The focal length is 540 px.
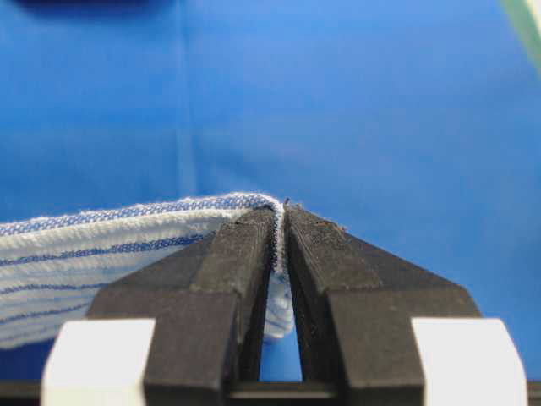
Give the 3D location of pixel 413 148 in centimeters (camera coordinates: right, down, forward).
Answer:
(9.8, -3.3, 34.4)

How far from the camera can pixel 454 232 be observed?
0.32 m

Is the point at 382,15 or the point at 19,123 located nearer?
the point at 19,123

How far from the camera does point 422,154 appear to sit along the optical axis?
0.34m

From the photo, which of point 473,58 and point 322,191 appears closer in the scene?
point 322,191

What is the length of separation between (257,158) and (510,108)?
179 millimetres

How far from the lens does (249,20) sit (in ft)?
1.27

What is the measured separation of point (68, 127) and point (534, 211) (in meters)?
0.29

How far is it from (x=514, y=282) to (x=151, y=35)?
0.929 feet

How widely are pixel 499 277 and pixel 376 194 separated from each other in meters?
0.08

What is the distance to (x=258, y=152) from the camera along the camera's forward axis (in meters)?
0.34

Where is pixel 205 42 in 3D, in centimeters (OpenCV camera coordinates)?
(-3.9, -11.0, 37.8)

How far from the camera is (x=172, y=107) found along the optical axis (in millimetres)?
349

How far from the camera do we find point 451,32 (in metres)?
0.39

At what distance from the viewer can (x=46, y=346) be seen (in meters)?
0.26

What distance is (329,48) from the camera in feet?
1.25

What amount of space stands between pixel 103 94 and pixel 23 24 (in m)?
0.09

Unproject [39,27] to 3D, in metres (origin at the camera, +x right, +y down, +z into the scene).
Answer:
(-0.156, -0.121, 0.377)

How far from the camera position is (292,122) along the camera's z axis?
34.9 centimetres

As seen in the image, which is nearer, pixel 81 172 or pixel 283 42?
pixel 81 172

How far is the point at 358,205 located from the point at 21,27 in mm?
264
